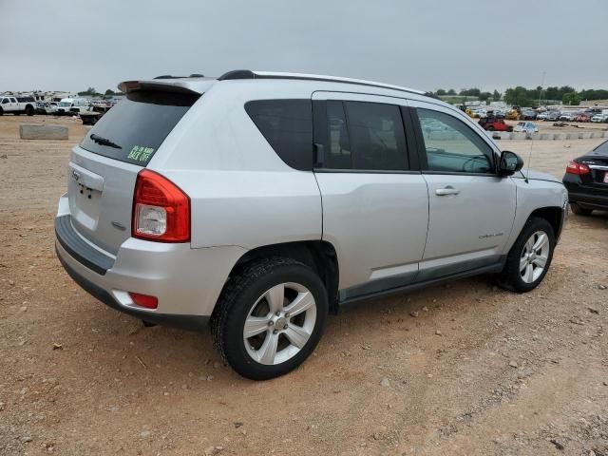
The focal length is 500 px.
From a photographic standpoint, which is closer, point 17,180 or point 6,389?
point 6,389

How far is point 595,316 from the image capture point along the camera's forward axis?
14.6 ft

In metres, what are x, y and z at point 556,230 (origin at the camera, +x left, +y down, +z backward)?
(-2.61, 0.02, -5.16)

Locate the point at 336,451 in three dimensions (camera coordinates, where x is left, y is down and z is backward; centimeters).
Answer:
(-17, 118, -263)

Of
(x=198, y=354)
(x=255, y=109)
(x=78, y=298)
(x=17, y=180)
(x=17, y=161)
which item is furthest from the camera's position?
(x=17, y=161)

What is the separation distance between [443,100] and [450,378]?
7.34 feet

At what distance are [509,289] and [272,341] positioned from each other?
9.34 feet

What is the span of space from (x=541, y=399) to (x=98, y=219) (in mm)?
2959

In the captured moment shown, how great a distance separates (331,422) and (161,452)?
0.94 m

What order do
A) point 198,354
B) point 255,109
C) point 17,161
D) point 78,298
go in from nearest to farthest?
point 255,109
point 198,354
point 78,298
point 17,161

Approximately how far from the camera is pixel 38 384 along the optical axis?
10.1ft

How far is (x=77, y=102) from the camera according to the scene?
54406mm

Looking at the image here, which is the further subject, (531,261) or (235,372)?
(531,261)

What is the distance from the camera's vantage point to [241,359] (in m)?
3.02

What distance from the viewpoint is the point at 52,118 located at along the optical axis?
4375 centimetres

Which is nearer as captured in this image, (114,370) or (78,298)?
(114,370)

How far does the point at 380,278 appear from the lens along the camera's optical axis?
3.63 m

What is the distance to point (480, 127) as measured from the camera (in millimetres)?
4285

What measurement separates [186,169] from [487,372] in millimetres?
2435

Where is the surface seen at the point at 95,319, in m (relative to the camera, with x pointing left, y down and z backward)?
(1.64, 0.72, -3.93)

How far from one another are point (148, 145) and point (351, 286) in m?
1.64

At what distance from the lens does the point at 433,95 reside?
163 inches

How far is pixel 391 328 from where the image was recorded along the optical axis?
13.4ft
